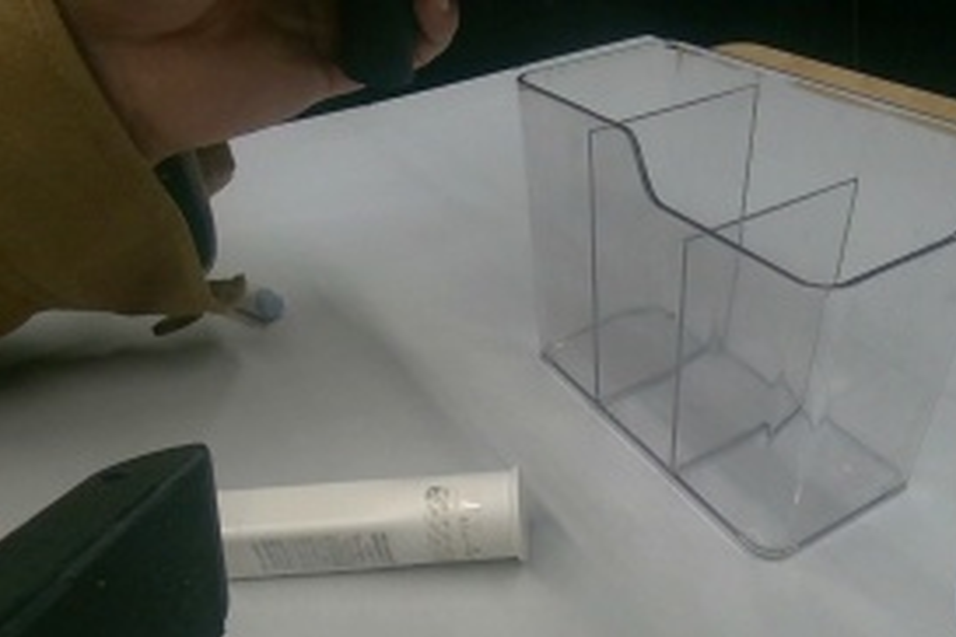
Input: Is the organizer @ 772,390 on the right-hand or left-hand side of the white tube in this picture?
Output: Right.
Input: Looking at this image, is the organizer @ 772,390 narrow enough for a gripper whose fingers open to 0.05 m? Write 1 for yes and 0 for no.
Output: 0
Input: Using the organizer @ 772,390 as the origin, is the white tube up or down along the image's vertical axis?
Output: Down.
